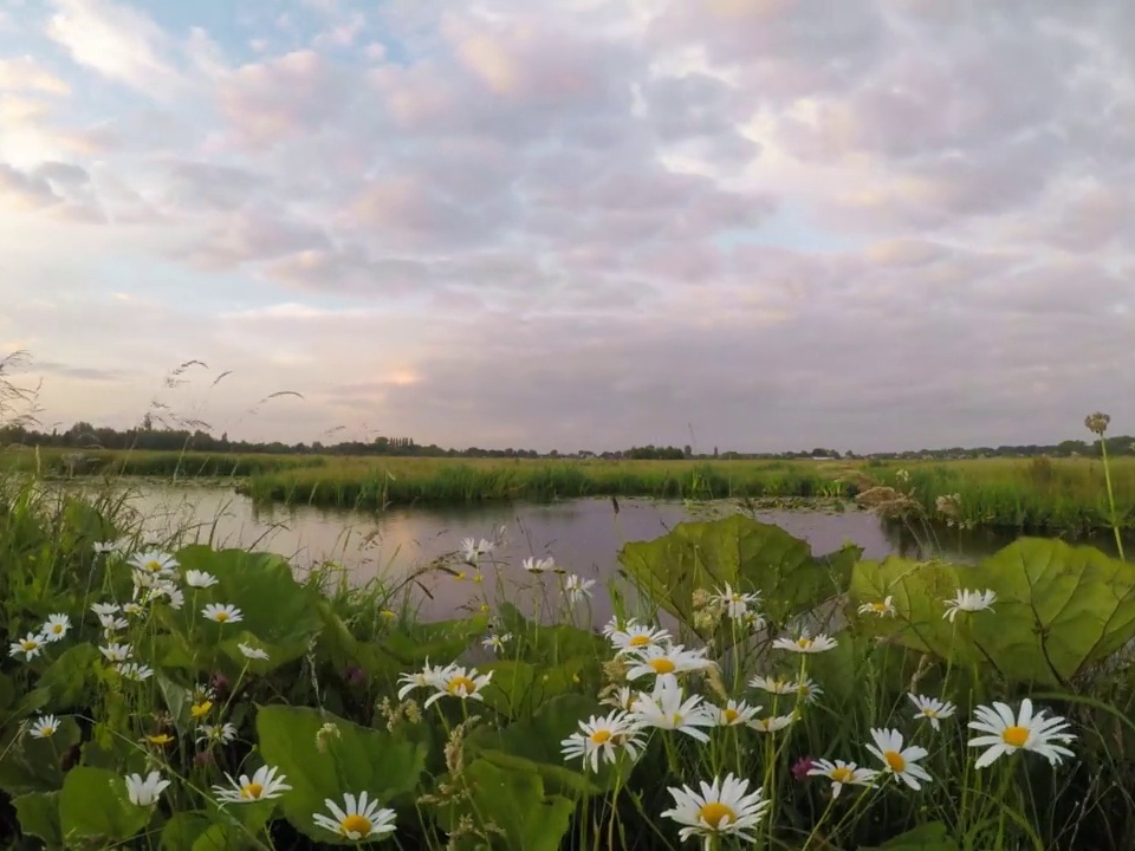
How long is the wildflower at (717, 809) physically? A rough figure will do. 5 cm
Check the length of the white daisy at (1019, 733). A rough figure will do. 5 cm
